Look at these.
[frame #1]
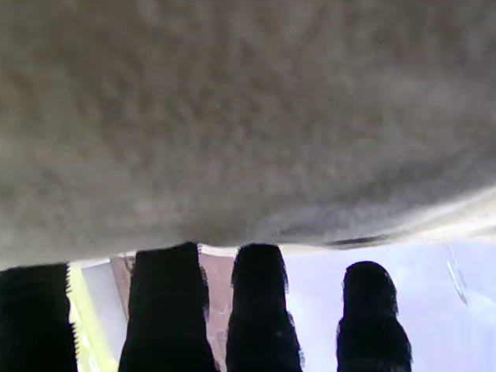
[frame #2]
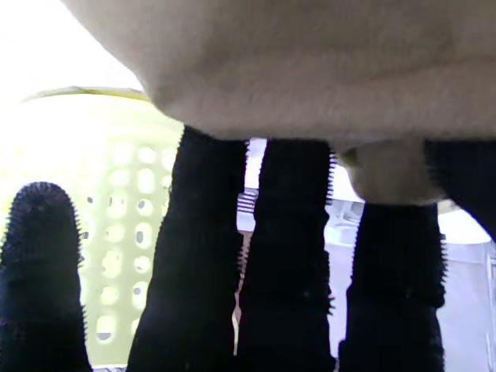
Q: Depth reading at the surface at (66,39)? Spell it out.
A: twenty-three centimetres
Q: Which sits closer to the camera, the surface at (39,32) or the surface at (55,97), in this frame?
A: the surface at (39,32)
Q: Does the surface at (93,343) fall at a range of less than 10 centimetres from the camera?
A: no
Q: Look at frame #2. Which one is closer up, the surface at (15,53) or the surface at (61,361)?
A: the surface at (61,361)
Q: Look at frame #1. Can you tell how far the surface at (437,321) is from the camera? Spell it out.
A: seventy-five centimetres
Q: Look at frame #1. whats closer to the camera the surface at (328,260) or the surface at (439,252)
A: the surface at (328,260)
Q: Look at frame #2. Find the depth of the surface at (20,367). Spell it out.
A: nine centimetres
